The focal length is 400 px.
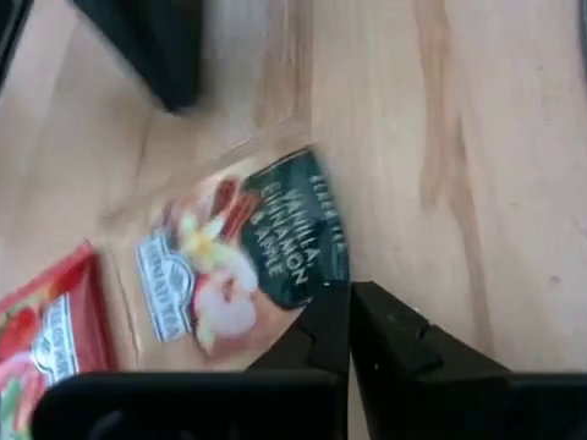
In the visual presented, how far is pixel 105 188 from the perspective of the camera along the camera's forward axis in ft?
0.526

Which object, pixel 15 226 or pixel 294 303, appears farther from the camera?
pixel 15 226

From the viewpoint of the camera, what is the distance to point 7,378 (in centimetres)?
13.6

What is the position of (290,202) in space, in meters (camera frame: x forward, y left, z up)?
(0.118, 0.001, 0.005)

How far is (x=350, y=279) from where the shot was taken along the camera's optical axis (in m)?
0.108

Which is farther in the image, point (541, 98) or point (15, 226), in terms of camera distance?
point (15, 226)

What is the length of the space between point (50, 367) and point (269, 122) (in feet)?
0.349

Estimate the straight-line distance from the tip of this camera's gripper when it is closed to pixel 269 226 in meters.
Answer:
0.030

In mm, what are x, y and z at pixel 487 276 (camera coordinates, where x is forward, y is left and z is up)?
(94, -47, -14)

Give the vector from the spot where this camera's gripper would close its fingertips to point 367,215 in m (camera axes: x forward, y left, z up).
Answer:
(0.003, -0.006, 0.021)

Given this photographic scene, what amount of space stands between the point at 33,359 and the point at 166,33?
11.9 centimetres

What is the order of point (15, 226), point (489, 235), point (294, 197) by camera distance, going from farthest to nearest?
point (15, 226) → point (294, 197) → point (489, 235)

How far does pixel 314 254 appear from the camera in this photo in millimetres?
111

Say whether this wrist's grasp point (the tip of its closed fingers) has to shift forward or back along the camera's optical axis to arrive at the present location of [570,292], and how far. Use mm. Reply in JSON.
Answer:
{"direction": "back", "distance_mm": 22}

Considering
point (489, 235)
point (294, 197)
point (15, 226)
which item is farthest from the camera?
point (15, 226)

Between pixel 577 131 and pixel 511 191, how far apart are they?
2.2 cm

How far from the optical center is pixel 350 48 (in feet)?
0.434

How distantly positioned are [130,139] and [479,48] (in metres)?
0.131

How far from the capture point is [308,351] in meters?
0.066

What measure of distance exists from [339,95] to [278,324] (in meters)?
0.073

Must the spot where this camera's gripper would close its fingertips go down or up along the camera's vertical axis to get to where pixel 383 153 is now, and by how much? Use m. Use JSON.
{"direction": "up", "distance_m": 0.039}

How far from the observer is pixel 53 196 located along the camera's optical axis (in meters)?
0.172

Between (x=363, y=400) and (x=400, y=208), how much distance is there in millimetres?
49

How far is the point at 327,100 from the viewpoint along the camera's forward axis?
0.130 metres

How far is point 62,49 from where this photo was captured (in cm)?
20.8

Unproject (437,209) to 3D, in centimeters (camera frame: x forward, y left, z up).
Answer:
(10.4, -3.8, 0.3)

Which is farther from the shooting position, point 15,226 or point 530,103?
point 15,226
